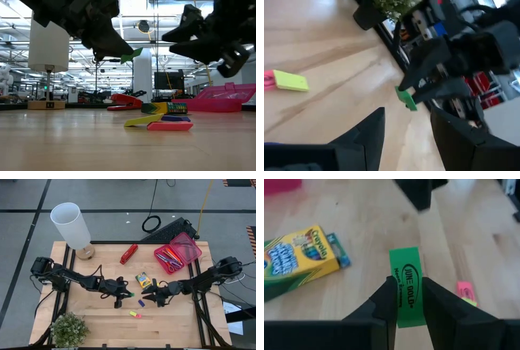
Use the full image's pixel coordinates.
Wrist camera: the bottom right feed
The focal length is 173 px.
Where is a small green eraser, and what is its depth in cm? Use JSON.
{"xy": [407, 286], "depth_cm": 10.2}
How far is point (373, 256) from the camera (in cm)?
26.6
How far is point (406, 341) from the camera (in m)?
0.198
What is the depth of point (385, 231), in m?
0.300
